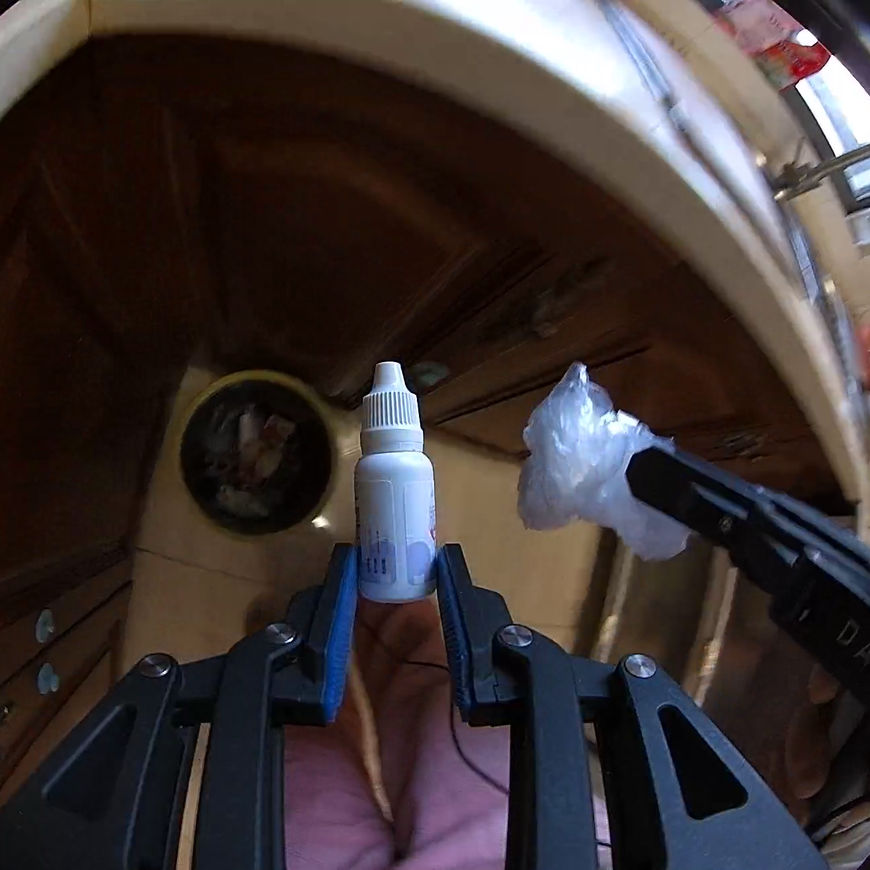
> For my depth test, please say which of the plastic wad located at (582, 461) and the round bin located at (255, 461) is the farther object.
round bin
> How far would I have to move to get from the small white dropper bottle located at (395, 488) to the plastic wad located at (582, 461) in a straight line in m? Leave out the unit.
0.054
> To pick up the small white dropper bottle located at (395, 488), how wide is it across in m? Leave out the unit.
0.023
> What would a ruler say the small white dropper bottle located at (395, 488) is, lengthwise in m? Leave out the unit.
0.072
